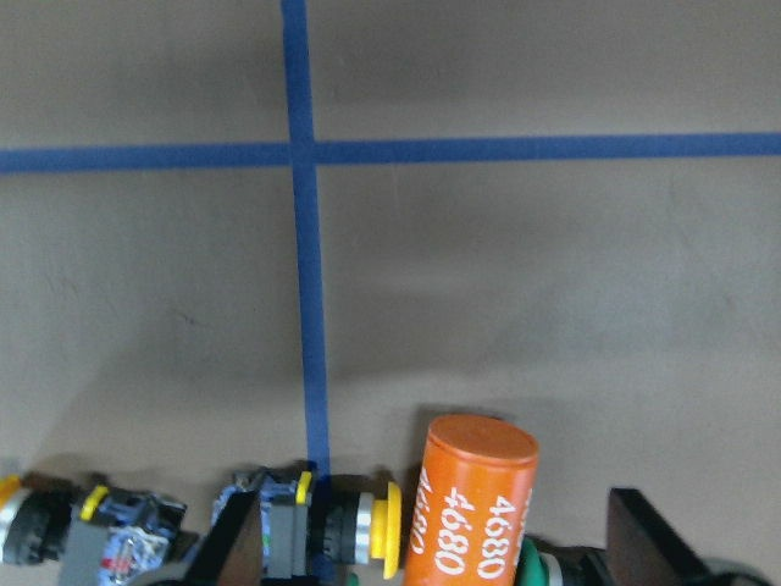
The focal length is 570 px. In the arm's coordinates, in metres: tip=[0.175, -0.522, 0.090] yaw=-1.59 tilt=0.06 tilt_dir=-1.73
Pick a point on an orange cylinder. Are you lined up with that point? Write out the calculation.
Orange cylinder: pixel (478, 470)
Where the gripper would land: (409, 398)
Error right in the picture ≈ 0.022 m
Error up in the picture ≈ -0.017 m
Picture right, in the arm's axes = (cos(yaw), sin(yaw)) = (cos(-1.59), sin(-1.59)) = (-0.019, -1.000)
Picture up, in the arm's axes = (-sin(yaw), cos(yaw)) = (1.000, -0.019)
Move = error right * picture right + error up * picture up = 0.022 * (-0.019, -1.000) + (-0.017) * (1.000, -0.019) = (-0.017, -0.022) m
New position = tip + move = (0.175, -0.522) + (-0.017, -0.022) = (0.158, -0.544) m
Length of the move = sqrt((-0.017)^2 + (-0.022)^2) = 0.028 m
Lined up (within 0.02 m)? 0.028 >= 0.02, so no
